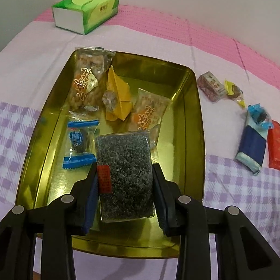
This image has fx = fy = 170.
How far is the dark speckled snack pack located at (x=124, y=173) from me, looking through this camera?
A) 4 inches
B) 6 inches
A) 4 inches
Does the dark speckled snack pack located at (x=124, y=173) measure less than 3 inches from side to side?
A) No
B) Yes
B) Yes
